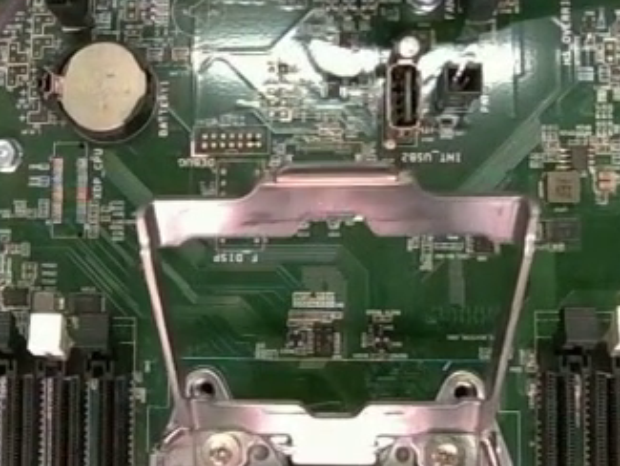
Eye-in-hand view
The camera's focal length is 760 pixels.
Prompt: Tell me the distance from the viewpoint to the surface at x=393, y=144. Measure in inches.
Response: 6.6 inches

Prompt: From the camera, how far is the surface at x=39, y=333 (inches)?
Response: 5.8 inches

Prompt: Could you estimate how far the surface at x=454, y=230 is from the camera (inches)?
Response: 6.5 inches

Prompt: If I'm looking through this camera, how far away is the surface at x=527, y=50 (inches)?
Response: 6.7 inches

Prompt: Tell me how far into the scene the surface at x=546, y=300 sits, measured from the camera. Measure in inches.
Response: 6.4 inches

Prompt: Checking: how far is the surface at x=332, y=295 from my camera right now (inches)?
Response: 6.5 inches

